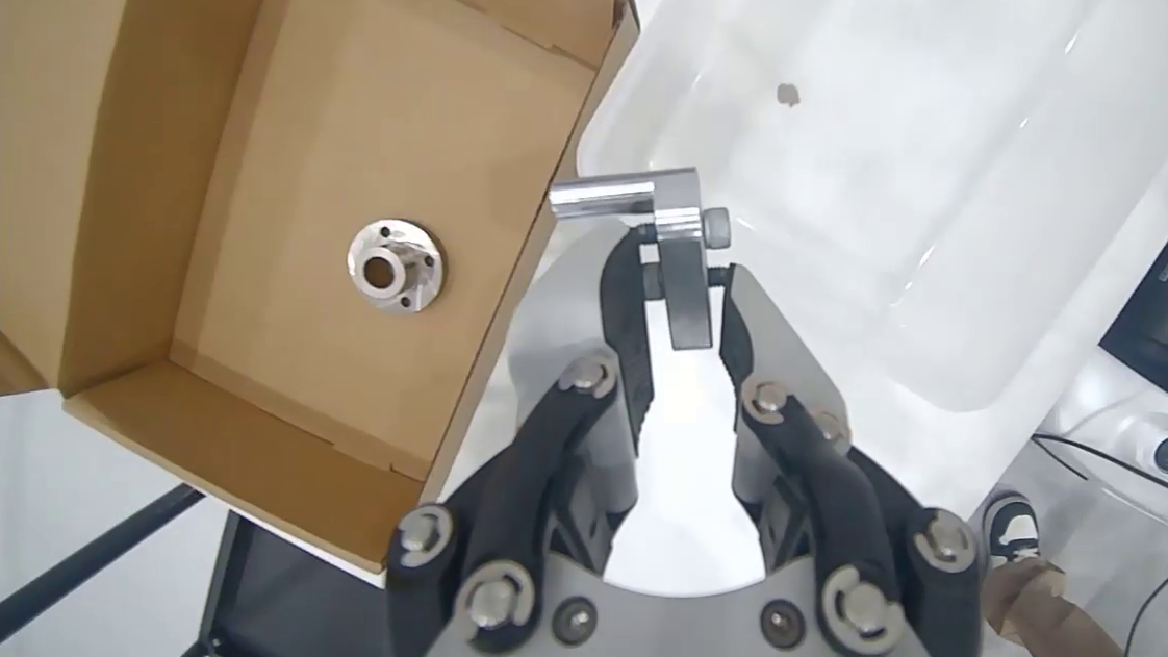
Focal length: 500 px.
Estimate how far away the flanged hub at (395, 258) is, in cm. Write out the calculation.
True size ~ 5.6 cm
Edges: (395, 219), (395, 313)
Size in the image = 313 - 219 = 94 px
Depth = focal length * true size / size in the image = 500 * 5.6 / 94 = 29.8 cm
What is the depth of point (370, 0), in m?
0.265
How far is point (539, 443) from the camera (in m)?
0.079
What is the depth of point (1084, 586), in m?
1.031
